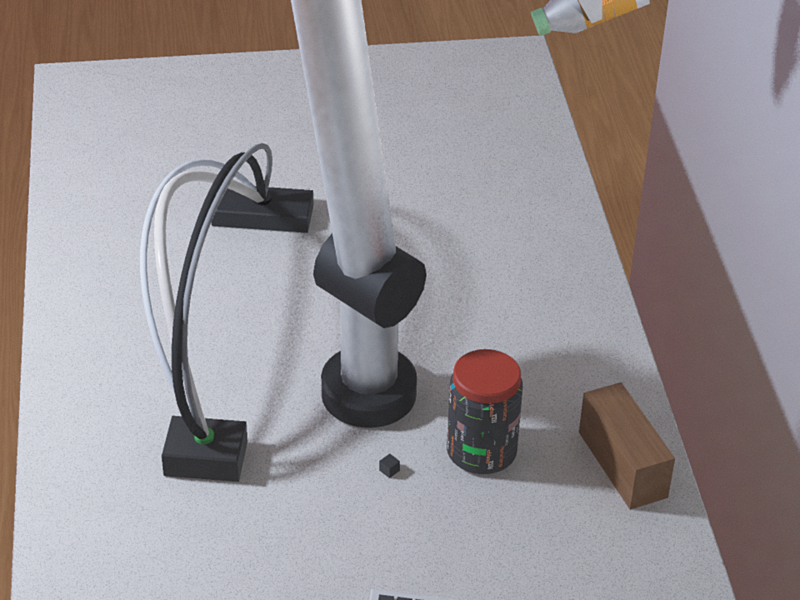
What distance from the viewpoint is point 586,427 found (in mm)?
2007

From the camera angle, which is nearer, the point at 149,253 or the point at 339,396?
the point at 339,396

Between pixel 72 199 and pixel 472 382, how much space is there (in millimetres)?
702

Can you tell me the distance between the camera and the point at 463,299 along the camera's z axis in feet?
7.22

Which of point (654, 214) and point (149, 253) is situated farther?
point (654, 214)

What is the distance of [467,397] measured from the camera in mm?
1907

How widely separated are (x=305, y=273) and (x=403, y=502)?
0.40 meters

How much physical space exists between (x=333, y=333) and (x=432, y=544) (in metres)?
0.35

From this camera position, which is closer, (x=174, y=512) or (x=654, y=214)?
(x=174, y=512)

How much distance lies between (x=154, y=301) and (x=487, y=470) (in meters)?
0.49

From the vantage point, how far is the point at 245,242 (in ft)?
7.46

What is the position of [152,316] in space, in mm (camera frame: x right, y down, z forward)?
(-275, 18, 1952)

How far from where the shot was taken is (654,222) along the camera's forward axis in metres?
2.83

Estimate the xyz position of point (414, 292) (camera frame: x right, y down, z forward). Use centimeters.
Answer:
(1.6, -0.9, 194.3)

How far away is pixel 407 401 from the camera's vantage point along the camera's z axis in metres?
2.03

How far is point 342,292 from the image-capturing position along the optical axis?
6.301 ft

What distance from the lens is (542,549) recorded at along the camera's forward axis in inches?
74.84
